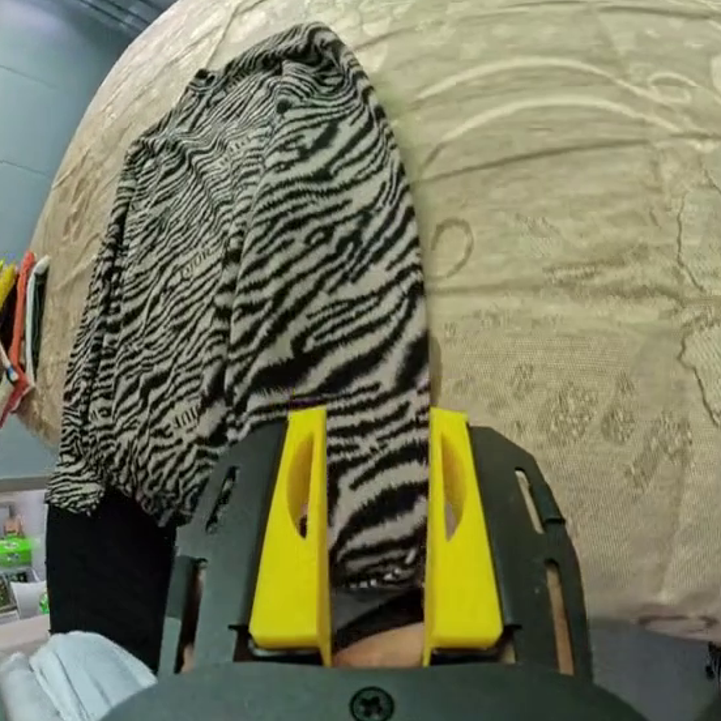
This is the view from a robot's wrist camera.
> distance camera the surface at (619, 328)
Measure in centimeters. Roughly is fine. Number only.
16
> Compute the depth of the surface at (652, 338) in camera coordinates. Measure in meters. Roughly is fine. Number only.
0.15
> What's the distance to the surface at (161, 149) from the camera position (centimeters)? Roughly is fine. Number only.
51
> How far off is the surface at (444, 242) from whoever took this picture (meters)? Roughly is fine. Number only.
0.24
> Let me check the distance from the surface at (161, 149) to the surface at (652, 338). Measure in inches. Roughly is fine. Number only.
27
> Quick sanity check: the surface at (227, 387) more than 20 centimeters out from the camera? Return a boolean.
True
